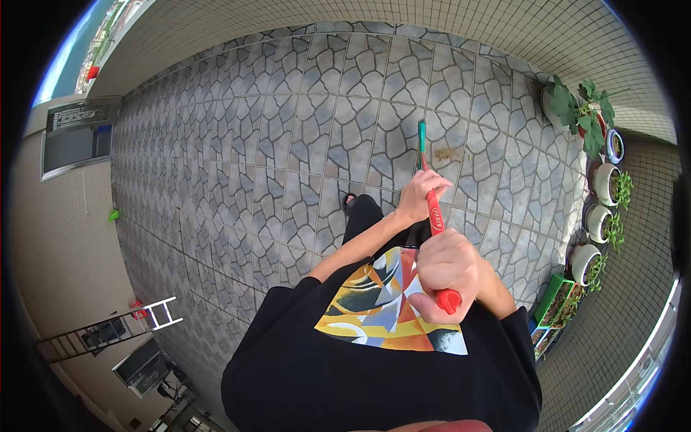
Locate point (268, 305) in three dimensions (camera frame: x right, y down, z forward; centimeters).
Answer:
(-14.3, 13.3, 35.0)

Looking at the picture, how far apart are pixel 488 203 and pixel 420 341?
1375 millimetres

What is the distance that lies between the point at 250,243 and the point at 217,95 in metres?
1.420

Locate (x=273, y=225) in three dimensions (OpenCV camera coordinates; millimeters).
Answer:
(-623, -24, 1727)

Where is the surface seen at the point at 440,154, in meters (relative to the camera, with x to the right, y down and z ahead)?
(0.573, -0.475, 1.284)

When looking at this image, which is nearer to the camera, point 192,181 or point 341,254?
point 341,254

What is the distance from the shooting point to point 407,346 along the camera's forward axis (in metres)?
0.230

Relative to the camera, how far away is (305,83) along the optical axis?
1302 millimetres

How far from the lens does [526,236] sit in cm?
125.4

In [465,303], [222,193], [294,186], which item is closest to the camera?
[465,303]

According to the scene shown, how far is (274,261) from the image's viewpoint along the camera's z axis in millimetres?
1824

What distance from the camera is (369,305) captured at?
13.03 inches

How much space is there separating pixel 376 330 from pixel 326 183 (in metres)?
1.365

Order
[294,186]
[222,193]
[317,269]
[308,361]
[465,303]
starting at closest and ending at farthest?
[465,303], [308,361], [317,269], [294,186], [222,193]

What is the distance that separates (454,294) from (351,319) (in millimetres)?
151

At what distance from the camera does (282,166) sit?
1.552 metres

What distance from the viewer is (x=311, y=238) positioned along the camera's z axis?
1.687 m

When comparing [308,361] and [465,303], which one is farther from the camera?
[308,361]

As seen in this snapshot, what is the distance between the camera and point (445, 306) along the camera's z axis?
17.7cm

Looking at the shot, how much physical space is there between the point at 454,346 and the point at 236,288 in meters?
2.328

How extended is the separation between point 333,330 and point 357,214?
24.93 inches

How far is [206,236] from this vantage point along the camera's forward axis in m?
1.959

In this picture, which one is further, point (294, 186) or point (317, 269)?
point (294, 186)
